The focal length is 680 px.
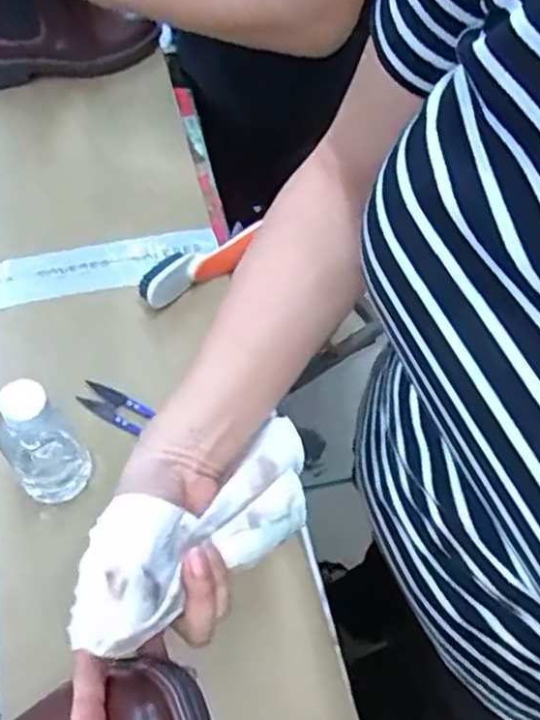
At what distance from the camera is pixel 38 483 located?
0.529m

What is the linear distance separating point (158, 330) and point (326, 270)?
0.292m

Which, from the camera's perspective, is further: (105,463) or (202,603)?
(105,463)

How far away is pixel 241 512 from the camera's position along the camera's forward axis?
15.54 inches

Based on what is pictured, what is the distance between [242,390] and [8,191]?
1.542 feet

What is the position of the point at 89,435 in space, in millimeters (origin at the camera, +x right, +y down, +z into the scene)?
(-155, 64, 578)

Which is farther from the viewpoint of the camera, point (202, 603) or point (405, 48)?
point (202, 603)

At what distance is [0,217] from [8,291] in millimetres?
145

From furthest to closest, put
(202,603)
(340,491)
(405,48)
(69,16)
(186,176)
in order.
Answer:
(340,491) → (186,176) → (69,16) → (202,603) → (405,48)

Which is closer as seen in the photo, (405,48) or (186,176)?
(405,48)

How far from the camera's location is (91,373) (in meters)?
0.652

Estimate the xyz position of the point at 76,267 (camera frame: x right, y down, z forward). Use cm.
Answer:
(-19.3, -9.2, 66.9)

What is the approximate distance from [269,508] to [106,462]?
230 millimetres

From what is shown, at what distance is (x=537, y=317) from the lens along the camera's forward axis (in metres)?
0.240

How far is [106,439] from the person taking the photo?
582 mm

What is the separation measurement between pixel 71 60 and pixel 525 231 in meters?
0.717

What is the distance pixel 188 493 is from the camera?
1.290 feet

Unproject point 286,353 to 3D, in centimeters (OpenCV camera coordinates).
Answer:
(1.0, -0.4, 42.1)

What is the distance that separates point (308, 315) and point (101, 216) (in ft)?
1.611

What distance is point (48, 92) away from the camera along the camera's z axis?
2.568ft

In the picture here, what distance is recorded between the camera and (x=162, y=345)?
671 mm

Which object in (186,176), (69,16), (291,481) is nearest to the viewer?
(291,481)

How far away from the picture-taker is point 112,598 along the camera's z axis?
33.5 centimetres
